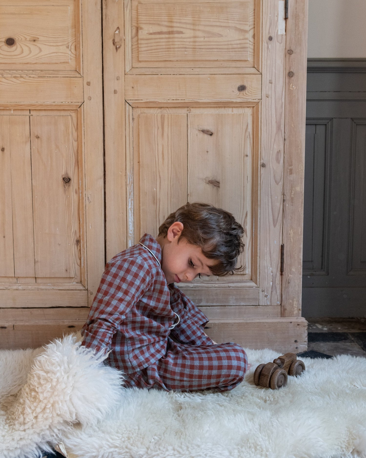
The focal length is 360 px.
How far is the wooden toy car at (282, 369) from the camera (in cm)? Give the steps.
Edge pixels: (254, 382), (303, 362)
Actual span: about 16.4 cm
Span in pixels = sqrt((303 - 254)^2 + (382 - 362)^2) = 53 px
Depth = focal length * actual span / span in pixels = 360 * 16.4 / 53 = 111.4 cm
